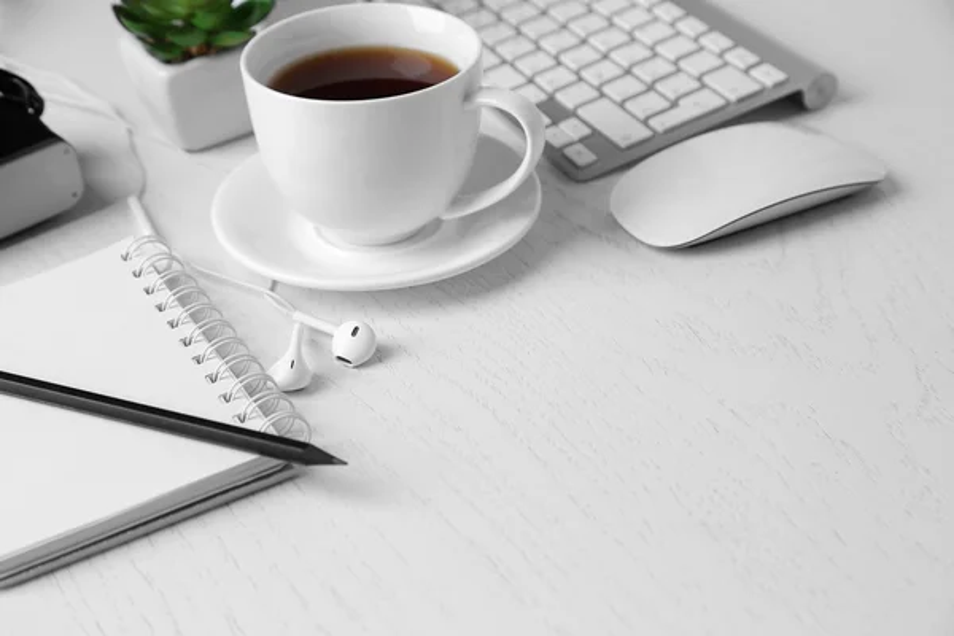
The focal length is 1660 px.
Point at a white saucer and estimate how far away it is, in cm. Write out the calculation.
Position in the image: (387, 264)
Opposite edges: (221, 242), (539, 210)
Size in pixels = √((539 - 221)² + (242 - 210)²) = 320 px
Actual size ≈ 12.9 cm
Depth = focal length · actual size / size in pixels = 1660 · 12.9 / 320 = 66.9 cm
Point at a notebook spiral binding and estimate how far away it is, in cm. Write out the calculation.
Position in the image: (213, 339)
Opposite edges: (134, 240), (304, 441)
Size in pixels = √((304 - 134)² + (441 - 240)²) = 263 px
Actual size ≈ 10.0 cm
Depth = focal length · actual size / size in pixels = 1660 · 10.0 / 263 = 63.1 cm
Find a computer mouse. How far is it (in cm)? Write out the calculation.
Position in the image: (736, 183)
Opposite edges: (609, 205), (880, 161)
Size in pixels = √((880 - 609)² + (205 - 161)²) = 275 px
Actual size ≈ 11.1 cm
Depth = focal length · actual size / size in pixels = 1660 · 11.1 / 275 = 67.0 cm
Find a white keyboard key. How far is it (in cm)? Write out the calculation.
Position in the image: (614, 123)
Opposite edges: (582, 107), (646, 139)
Size in pixels = √((646 - 582)² + (139 - 107)²) = 72 px
Actual size ≈ 3.1 cm
Depth = focal length · actual size / size in pixels = 1660 · 3.1 / 72 = 71.5 cm
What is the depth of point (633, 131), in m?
0.729
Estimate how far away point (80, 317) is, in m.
0.635
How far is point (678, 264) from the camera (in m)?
0.666
